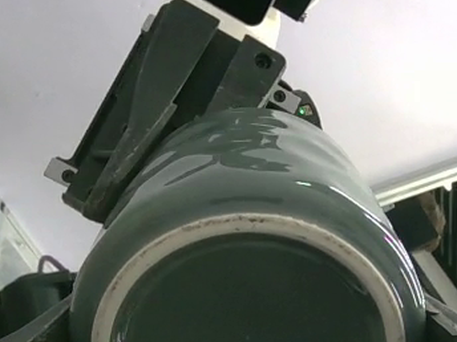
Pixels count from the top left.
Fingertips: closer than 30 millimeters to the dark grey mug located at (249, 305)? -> No.
